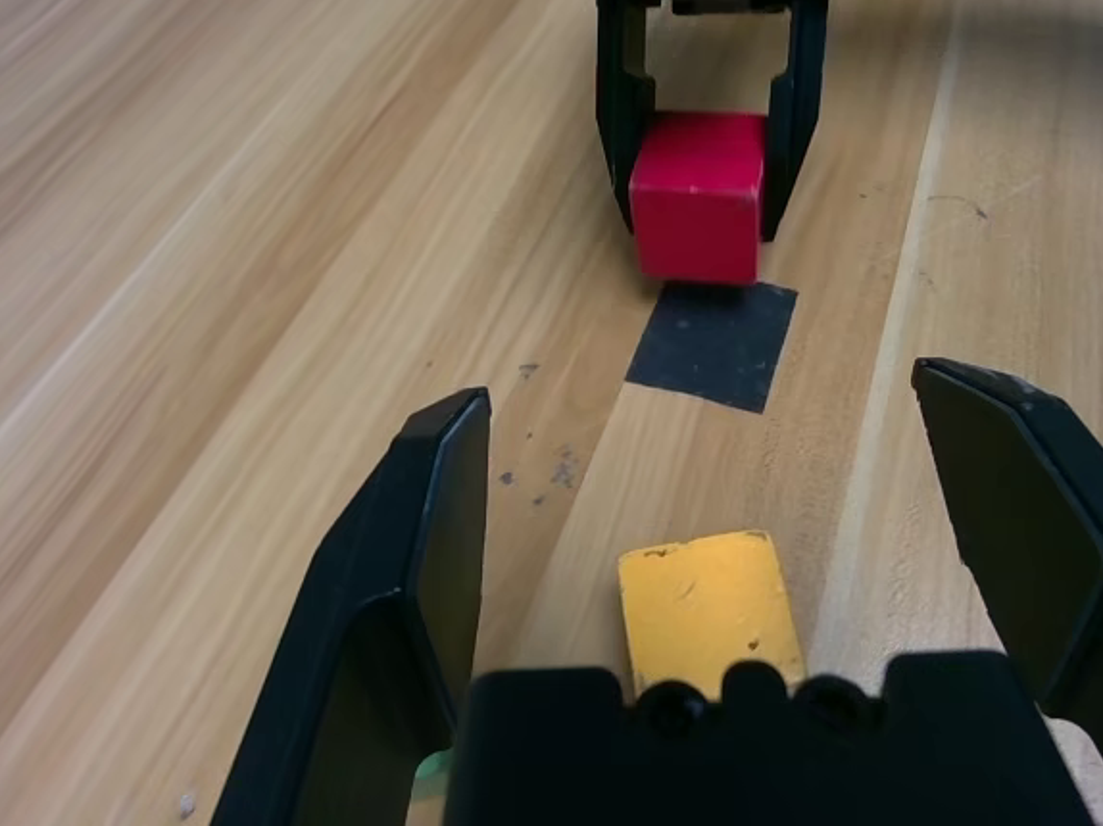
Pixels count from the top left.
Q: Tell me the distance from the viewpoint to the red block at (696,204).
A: I'd estimate 238 mm.
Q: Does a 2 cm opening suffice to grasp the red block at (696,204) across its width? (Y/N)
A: N.
